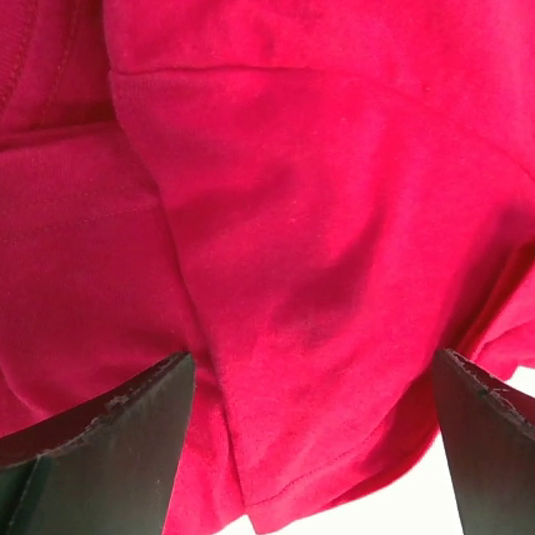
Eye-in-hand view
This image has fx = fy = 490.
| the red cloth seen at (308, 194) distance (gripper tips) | 5.0 cm |
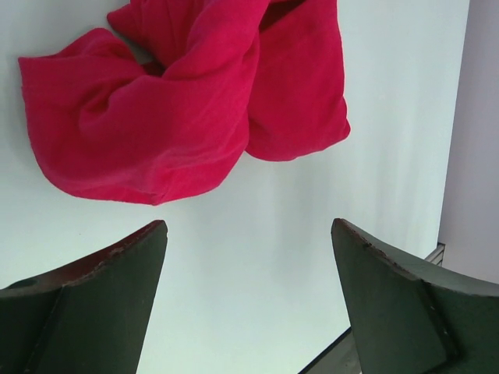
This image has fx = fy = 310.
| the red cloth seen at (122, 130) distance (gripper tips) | 8.6 cm |
